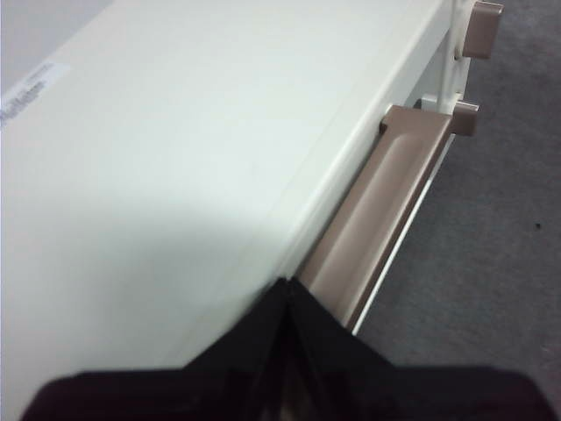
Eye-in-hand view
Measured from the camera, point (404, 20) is 7 inches away.
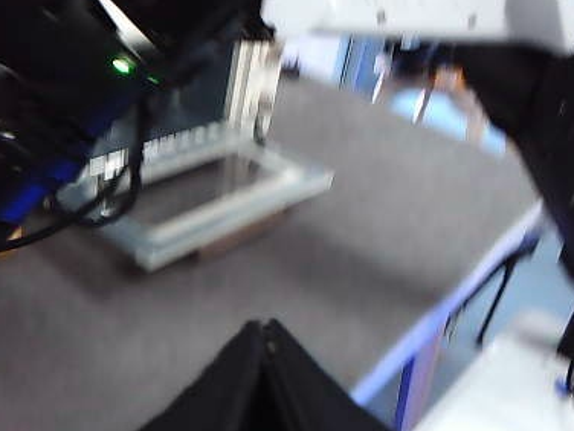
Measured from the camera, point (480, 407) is 24 inches away.
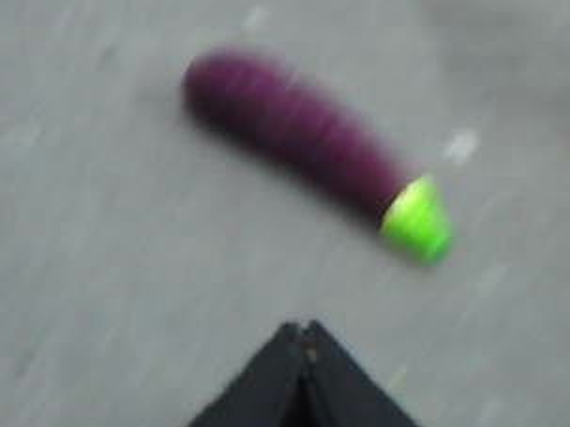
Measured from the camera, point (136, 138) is 17 inches away.
